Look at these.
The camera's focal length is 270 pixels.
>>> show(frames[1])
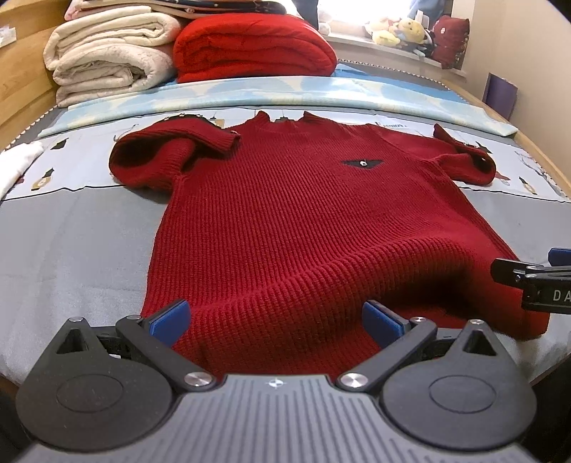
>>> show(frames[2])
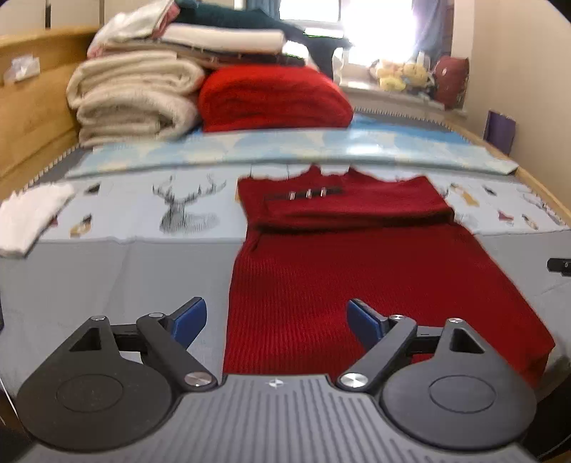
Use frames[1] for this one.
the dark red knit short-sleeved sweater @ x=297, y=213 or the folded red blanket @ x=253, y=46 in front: dark red knit short-sleeved sweater
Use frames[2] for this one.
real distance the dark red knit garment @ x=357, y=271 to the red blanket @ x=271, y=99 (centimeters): 72.5
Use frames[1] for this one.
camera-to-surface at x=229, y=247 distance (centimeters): 28.8
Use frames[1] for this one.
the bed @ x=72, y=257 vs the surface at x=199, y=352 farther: bed @ x=72, y=257
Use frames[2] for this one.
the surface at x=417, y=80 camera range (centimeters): 127.1
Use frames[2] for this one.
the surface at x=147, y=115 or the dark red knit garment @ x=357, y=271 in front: dark red knit garment @ x=357, y=271
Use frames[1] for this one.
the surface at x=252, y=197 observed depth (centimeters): 34.6
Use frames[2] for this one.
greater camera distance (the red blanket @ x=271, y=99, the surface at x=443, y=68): surface at x=443, y=68
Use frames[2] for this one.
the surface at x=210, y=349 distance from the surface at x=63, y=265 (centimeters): 35.3
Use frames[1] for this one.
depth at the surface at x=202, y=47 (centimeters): 69.6
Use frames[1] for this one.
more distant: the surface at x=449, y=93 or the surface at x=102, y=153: surface at x=449, y=93
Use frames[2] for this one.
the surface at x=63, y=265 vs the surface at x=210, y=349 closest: surface at x=210, y=349
